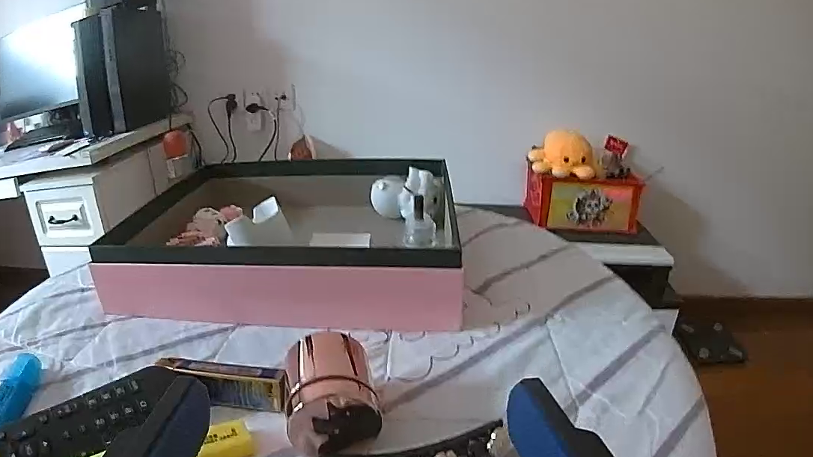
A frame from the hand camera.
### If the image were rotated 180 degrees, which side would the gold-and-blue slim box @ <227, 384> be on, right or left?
Right.

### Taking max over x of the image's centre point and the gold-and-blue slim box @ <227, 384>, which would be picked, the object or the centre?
The centre.

